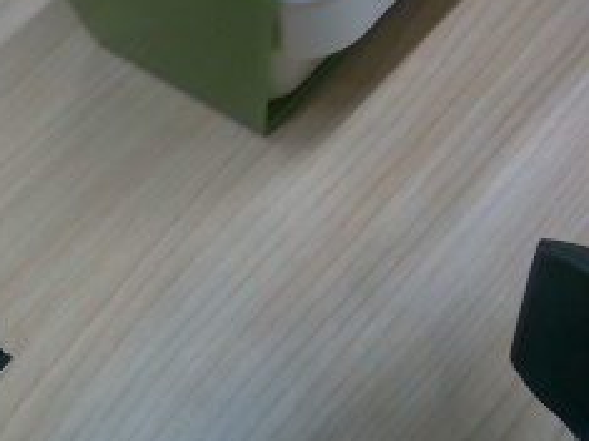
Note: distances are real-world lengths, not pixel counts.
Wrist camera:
**How far from the point at 577,3 is the point at 154,226? Roughly is fine.**
0.15 metres

**Tell me how far into the scene the point at 33,291 sits, measured from the camera. Roughly is fine.**
0.18 metres

**Give me the range from the camera to the point at 332,334. Roughly is fine.**
0.15 metres

**Estimate the distance between the camera and the point at 154,226. Roughly is fine.**
0.18 metres

**Determine the distance from the point at 106,156 to the point at 332,334. Roughly is fine.**
0.12 metres

